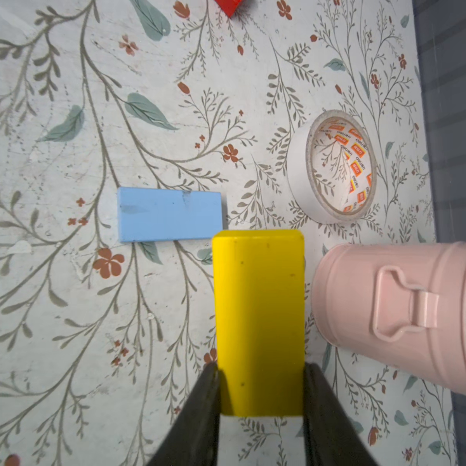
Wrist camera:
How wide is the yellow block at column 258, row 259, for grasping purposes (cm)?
2.9 cm.

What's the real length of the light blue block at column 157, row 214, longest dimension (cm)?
6.0 cm.

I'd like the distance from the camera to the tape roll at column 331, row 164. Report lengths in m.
0.257 m.

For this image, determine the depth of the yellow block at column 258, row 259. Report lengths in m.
0.085 m.

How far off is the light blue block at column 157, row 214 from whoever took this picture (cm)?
15.3 cm.

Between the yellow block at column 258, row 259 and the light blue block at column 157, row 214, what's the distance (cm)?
9.3 cm.

